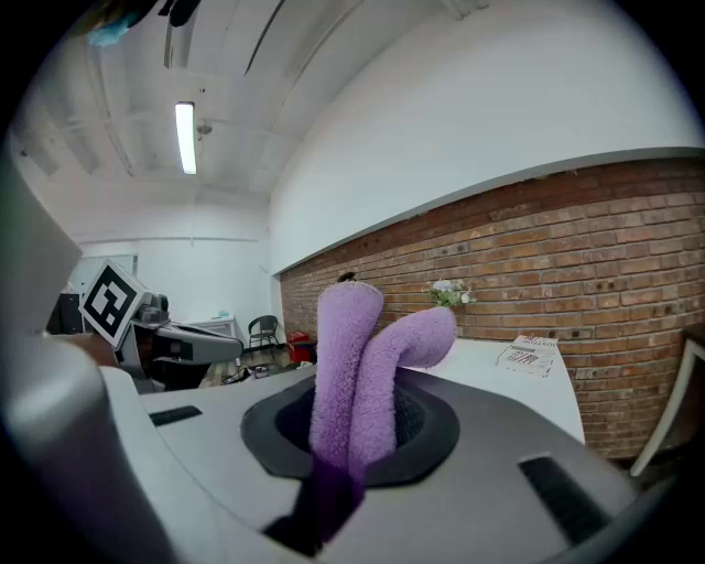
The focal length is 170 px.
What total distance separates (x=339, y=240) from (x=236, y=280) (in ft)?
8.053

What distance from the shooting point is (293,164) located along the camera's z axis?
6.736ft

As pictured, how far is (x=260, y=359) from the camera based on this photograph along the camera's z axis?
237.4 cm

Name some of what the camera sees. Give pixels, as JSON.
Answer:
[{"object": "cloth", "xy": [359, 362]}]

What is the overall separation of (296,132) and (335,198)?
1492 mm

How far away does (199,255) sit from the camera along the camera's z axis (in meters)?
2.281

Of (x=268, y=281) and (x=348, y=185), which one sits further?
(x=268, y=281)

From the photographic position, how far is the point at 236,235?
8.834 feet

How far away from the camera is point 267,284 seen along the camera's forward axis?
9.669ft

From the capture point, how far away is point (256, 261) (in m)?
2.876

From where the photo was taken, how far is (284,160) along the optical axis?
7.185ft

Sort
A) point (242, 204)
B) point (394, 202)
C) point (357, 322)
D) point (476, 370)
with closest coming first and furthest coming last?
point (357, 322), point (476, 370), point (394, 202), point (242, 204)

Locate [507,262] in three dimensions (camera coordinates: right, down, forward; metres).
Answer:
(0.656, -0.079, 0.569)

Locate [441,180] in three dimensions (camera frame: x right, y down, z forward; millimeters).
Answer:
(390, -457, 639)

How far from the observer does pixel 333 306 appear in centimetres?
9.1

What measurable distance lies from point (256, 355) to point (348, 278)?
257.5cm

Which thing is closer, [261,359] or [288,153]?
[288,153]

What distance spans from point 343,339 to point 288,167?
3.050 metres
